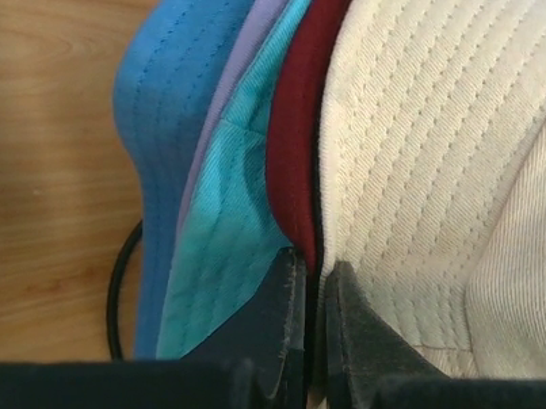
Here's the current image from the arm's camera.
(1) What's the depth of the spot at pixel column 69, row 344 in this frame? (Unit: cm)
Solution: Approximately 27.1 centimeters.
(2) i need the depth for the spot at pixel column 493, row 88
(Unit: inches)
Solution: Approximately 5.3 inches.
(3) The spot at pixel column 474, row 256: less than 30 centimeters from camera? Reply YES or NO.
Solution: YES.
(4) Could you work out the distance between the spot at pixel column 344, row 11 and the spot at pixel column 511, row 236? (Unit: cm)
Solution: Approximately 6.4 centimeters.
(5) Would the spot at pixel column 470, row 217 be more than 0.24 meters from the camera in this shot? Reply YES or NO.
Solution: NO.
